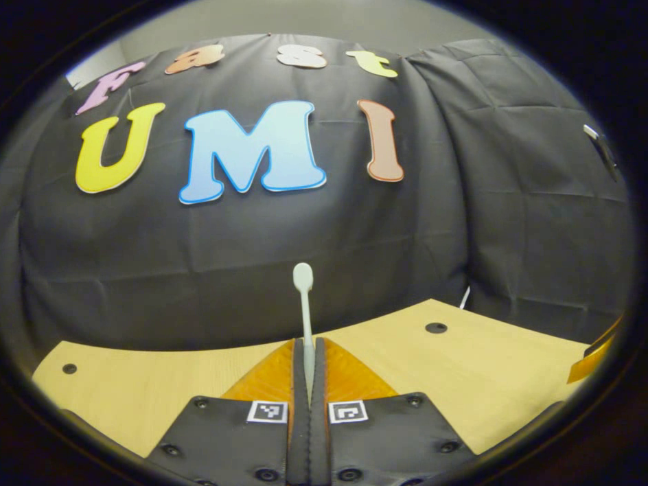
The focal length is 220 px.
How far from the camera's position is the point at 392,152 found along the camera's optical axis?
0.67 metres

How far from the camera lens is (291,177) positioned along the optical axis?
558 millimetres

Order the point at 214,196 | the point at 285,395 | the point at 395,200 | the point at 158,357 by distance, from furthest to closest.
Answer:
1. the point at 395,200
2. the point at 214,196
3. the point at 158,357
4. the point at 285,395

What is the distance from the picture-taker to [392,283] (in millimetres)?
683

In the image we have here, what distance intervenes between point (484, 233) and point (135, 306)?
122.3 centimetres

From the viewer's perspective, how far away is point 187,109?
45.4 centimetres

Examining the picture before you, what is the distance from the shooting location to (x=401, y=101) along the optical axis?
2.285 feet

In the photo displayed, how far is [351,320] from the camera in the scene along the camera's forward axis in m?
0.63

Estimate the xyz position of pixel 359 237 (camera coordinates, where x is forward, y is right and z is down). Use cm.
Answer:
(63.5, 10.3, -2.0)

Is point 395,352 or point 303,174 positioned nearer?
point 395,352

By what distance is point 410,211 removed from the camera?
70.0 centimetres

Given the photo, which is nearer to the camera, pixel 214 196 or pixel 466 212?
pixel 214 196

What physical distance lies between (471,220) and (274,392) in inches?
37.94

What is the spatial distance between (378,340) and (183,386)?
16.05 inches

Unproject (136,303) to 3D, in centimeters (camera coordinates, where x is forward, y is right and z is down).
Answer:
(41.3, -50.3, 18.1)

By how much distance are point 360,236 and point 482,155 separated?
0.69 metres

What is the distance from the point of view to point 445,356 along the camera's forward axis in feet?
1.10

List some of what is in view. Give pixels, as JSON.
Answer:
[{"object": "toothbrush", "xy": [304, 306]}]
